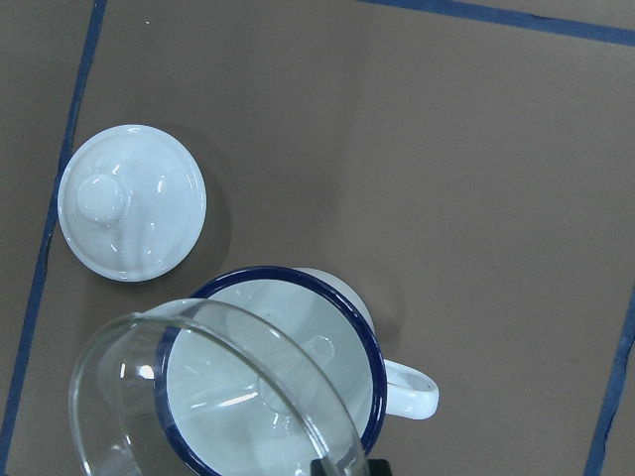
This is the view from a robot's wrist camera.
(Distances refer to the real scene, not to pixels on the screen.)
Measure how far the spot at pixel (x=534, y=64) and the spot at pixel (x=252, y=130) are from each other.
18.8 cm.
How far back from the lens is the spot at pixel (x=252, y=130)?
31.9 cm.
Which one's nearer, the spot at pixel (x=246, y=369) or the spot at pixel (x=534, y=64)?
The spot at pixel (x=246, y=369).
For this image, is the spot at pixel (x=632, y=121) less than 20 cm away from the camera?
No.
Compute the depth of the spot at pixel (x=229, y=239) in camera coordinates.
32.3 cm.
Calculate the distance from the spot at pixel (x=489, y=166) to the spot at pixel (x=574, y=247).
7.3 cm.
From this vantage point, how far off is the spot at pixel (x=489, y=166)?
29.5 cm.
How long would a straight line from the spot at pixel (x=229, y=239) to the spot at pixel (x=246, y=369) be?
13.9 cm.
